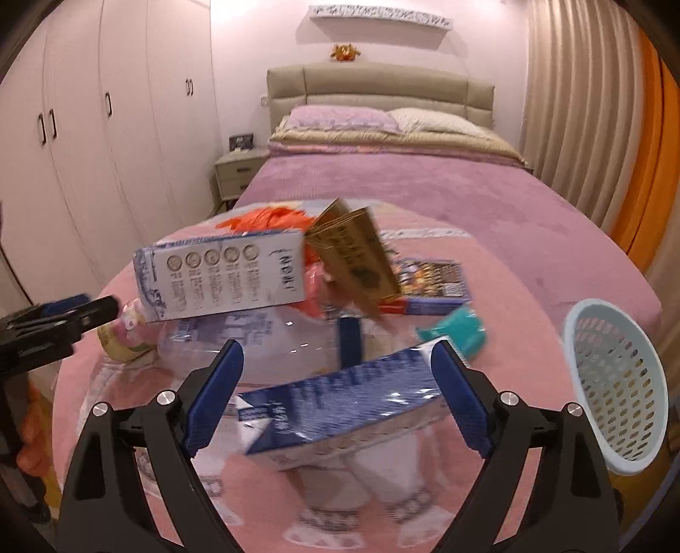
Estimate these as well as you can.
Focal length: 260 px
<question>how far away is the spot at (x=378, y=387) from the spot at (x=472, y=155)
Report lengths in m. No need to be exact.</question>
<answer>About 1.72 meters.</answer>
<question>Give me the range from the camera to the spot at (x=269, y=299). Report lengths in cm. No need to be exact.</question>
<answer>18 centimeters from the camera.</answer>
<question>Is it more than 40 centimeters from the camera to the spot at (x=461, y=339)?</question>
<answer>nope</answer>
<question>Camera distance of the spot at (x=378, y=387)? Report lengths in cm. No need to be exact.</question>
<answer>That's 13 centimeters.</answer>
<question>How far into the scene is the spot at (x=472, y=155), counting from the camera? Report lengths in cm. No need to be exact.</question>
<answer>Roughly 139 centimeters from the viewpoint.</answer>
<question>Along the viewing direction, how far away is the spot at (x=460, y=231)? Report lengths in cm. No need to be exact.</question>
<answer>Its depth is about 32 centimeters.</answer>
